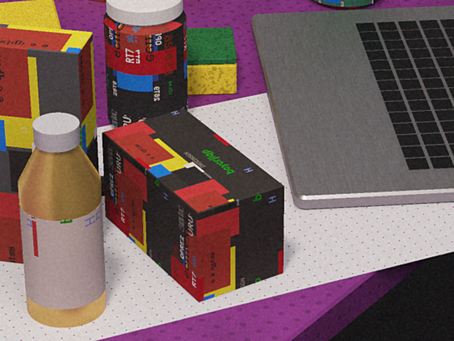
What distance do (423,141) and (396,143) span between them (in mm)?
21

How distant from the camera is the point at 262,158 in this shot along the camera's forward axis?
1389mm

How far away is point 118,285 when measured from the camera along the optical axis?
1232 millimetres

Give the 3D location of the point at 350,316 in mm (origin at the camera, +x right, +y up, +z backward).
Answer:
(86, -102, -1238)

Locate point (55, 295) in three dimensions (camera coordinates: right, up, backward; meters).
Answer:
(-0.114, -0.083, -1.175)

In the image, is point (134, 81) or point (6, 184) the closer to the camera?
point (6, 184)

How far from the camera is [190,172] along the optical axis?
4.016 ft

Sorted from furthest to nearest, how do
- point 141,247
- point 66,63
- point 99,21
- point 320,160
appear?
point 99,21
point 320,160
point 141,247
point 66,63

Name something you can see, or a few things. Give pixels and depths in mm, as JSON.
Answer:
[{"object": "jar", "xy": [145, 59], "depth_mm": 1379}, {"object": "box", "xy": [194, 204], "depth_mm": 1187}]

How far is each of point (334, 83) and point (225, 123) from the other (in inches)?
4.07

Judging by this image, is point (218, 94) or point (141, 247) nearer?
point (141, 247)

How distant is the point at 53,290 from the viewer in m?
1.17

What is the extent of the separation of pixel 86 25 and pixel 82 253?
47.8cm

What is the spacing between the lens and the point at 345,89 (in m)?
1.46

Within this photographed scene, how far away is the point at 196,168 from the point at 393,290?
1265 millimetres

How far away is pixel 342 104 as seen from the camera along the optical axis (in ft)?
4.73

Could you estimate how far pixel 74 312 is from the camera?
118.3 cm

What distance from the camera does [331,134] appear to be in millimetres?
1397
